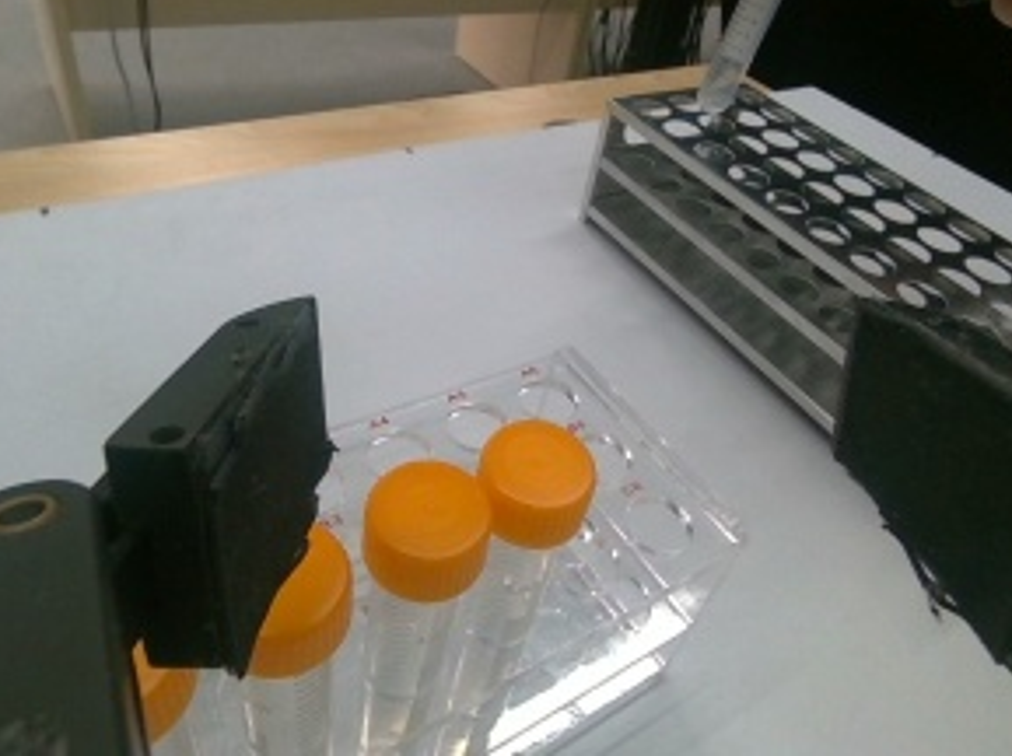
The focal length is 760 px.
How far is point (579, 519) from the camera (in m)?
0.132
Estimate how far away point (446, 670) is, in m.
0.156
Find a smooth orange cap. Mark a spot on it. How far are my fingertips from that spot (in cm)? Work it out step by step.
Where the fingertips would meet: pixel (568, 386), depth ≈ 11.4 cm
Smooth orange cap: pixel (299, 638), depth ≈ 10.5 cm
Ahead = object depth - fingertip depth = 10.5 - 11.4 = -0.9 cm
Right of the fingertips ≈ -3.8 cm
Down from the fingertips ≈ 3.5 cm
Total distance = √(ahead² + right² + down²) = √((-0.9)² + (-3.8)² + 3.5²) = 5.2 cm
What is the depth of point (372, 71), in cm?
223.1
